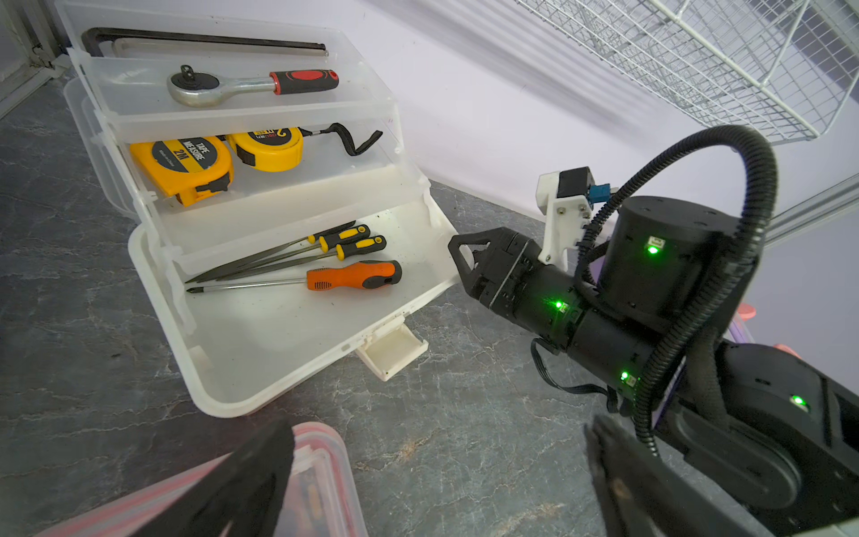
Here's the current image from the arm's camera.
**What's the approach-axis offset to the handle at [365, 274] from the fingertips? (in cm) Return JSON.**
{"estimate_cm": 22.5}

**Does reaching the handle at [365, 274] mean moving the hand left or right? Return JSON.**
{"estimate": "left"}

